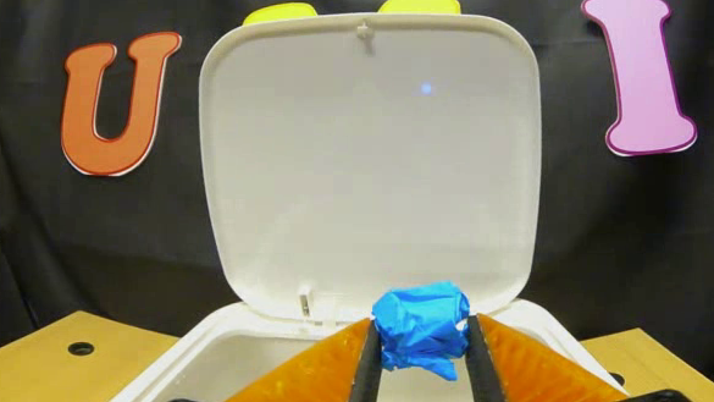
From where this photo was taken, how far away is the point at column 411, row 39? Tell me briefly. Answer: Maybe 18.5 centimeters.
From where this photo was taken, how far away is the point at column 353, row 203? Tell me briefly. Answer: Maybe 21.1 centimeters.
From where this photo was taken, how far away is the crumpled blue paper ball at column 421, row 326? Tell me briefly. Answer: Maybe 13.6 centimeters.
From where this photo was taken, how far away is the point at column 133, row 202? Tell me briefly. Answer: Maybe 59.3 centimeters.
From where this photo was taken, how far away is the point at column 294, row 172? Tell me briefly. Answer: Maybe 20.9 centimeters.
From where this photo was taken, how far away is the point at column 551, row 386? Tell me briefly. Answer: Maybe 8.8 centimeters.
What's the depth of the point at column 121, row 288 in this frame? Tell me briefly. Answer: Somewhere near 61.3 centimeters.
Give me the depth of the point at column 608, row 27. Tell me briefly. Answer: Maybe 43.8 centimeters.
